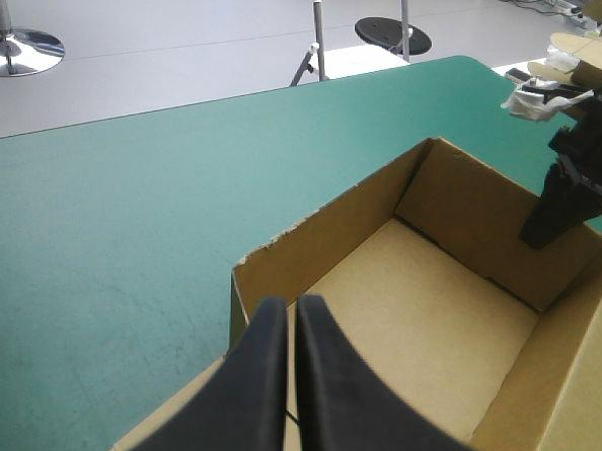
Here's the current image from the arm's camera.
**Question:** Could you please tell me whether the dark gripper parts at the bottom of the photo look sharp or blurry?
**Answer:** They look blurry.

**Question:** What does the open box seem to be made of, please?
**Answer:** It seems to be made of brown cardboard.

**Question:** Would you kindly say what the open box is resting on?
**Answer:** It is resting on a green tabletop.

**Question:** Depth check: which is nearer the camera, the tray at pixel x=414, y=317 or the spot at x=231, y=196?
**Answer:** the tray at pixel x=414, y=317

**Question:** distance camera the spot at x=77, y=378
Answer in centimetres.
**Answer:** 38.3 centimetres

